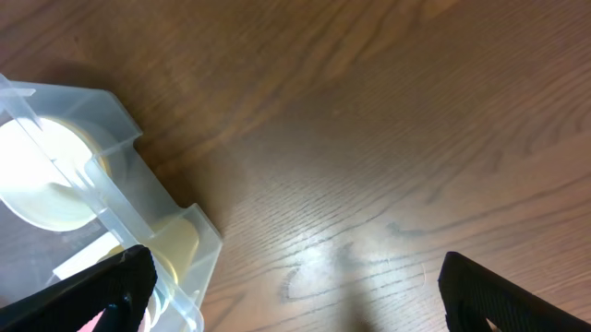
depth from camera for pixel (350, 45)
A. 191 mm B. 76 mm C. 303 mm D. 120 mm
C. 303 mm
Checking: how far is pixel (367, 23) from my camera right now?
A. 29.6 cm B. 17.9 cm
A. 29.6 cm
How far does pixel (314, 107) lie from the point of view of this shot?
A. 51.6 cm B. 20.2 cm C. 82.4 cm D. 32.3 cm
D. 32.3 cm
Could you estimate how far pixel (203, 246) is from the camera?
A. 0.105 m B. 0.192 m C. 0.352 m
C. 0.352 m
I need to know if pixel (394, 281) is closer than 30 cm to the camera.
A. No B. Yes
A. No
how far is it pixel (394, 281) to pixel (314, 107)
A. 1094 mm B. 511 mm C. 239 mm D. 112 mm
C. 239 mm
